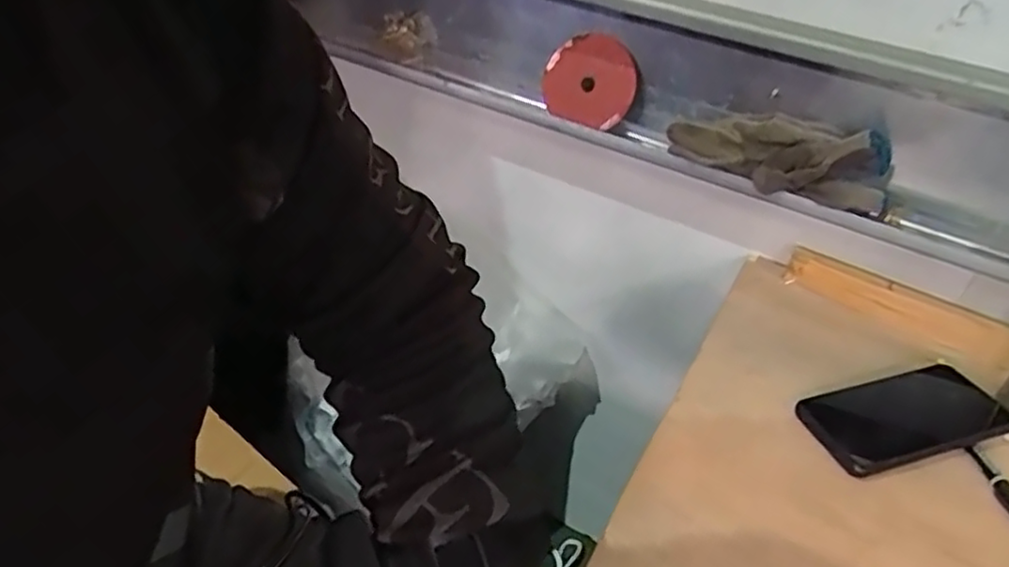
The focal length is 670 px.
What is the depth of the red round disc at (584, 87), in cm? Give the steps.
Endpoints: (596, 32), (596, 130)
Real span: about 10.6 cm
Span in pixels = 130 - 32 = 98 px
Distance from the camera = focal length * real span / span in pixels = 670 * 10.6 / 98 = 72.5 cm
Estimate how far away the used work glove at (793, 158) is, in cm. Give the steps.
Endpoints: (666, 134), (893, 175)
Real span: about 22.4 cm
Span in pixels = sqrt((893 - 666)^2 + (175 - 134)^2) = 231 px
Distance from the camera = focal length * real span / span in pixels = 670 * 22.4 / 231 = 65.0 cm
